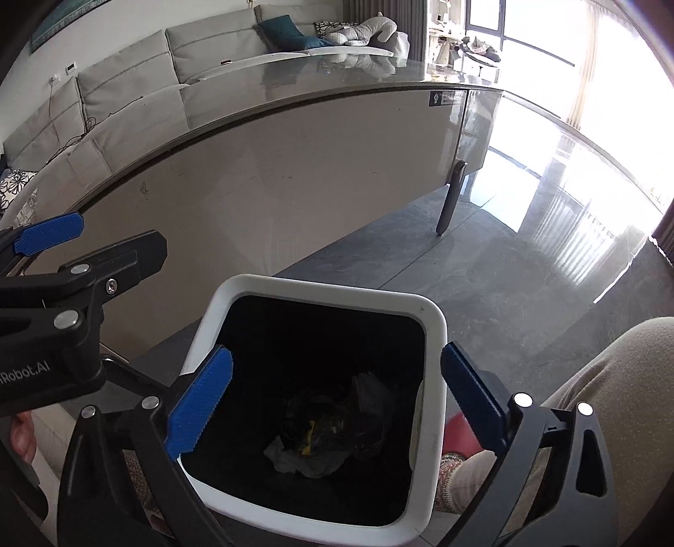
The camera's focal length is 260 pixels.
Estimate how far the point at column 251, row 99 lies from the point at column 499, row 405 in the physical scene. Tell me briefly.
Roughly 31.4 cm in a straight line.

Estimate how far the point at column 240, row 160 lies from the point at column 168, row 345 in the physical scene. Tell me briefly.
Roughly 46.4 cm in a straight line.

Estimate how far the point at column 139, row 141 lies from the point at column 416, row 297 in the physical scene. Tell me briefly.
Roughly 33.6 cm in a straight line.

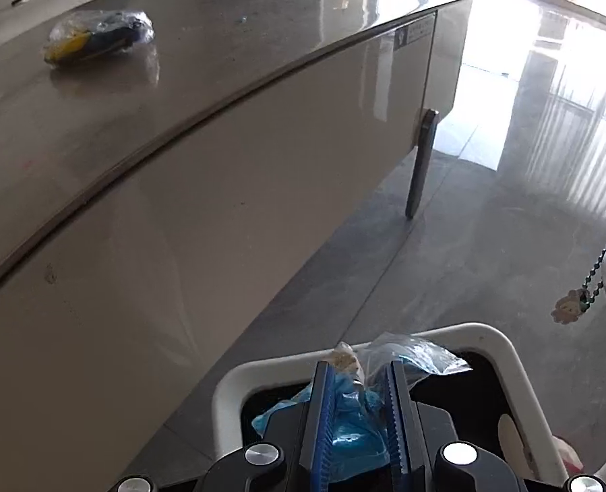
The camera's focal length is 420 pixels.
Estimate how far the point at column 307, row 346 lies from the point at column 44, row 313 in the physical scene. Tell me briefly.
Roughly 43.5 cm in a straight line.

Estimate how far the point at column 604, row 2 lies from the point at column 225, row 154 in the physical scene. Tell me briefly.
Roughly 397.7 cm in a straight line.

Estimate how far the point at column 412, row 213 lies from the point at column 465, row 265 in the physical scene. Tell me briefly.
Roughly 14.4 cm in a straight line.

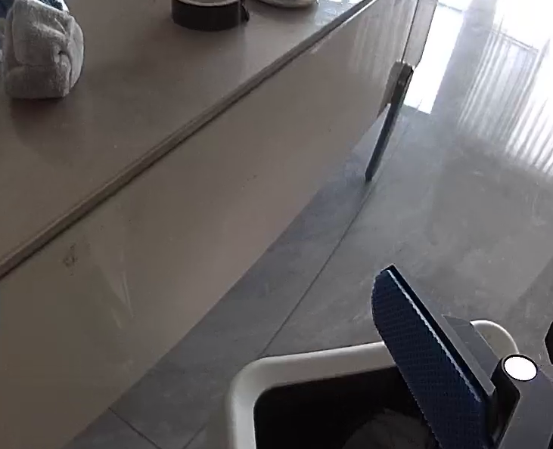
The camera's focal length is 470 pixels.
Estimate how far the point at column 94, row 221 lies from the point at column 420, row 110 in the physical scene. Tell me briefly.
Roughly 90.9 cm in a straight line.

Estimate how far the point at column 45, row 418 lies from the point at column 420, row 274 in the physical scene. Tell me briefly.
Roughly 56.4 cm in a straight line.

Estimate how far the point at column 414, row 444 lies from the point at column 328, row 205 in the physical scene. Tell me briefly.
Roughly 44.2 cm in a straight line.

